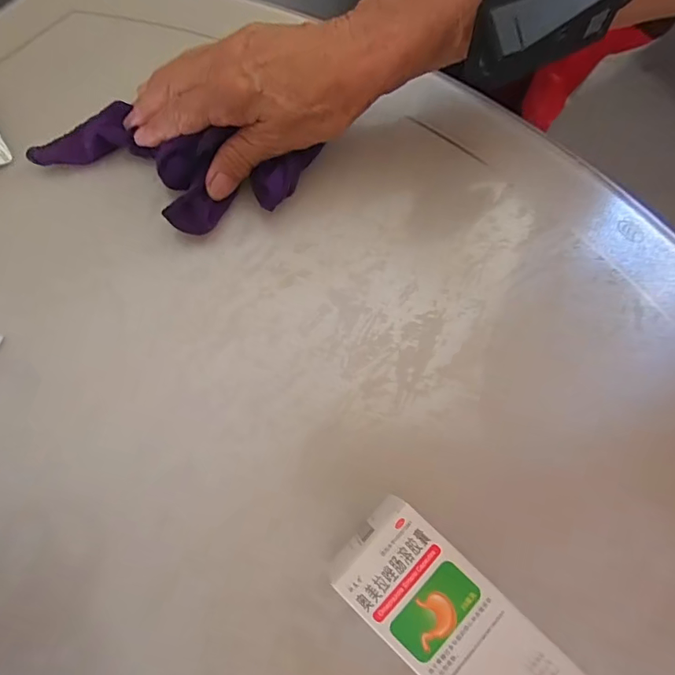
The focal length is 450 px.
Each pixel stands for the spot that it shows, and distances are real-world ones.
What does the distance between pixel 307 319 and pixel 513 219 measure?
15.2 cm

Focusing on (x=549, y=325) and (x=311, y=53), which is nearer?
(x=311, y=53)

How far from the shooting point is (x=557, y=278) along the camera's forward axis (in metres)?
0.30

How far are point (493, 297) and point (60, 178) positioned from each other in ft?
0.99

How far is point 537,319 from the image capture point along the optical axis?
11.67 inches

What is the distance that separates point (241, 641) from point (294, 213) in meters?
0.26

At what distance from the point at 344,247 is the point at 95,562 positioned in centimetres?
24.5

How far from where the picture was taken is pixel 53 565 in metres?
0.23

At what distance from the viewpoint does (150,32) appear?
0.36 m

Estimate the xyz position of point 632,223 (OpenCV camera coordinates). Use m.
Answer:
(0.189, -0.072, 0.317)

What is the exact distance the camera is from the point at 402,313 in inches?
11.42

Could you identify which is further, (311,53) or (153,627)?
(311,53)

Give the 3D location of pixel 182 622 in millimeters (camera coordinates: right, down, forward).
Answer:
(-87, 160, 228)

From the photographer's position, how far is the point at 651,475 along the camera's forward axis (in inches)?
10.91

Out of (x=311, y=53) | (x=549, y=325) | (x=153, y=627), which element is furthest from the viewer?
(x=549, y=325)

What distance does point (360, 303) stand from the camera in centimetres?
29.2

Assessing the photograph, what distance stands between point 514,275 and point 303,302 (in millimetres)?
136

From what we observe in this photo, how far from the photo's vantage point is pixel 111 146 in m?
0.31

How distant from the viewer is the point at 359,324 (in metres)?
0.29

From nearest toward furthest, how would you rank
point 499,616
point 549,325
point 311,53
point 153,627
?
point 499,616 → point 153,627 → point 311,53 → point 549,325

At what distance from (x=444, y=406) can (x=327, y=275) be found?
0.364 feet

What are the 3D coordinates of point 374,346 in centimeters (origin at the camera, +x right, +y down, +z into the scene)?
(2.2, 0.7, 28.3)

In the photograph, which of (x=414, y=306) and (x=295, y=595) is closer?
(x=295, y=595)
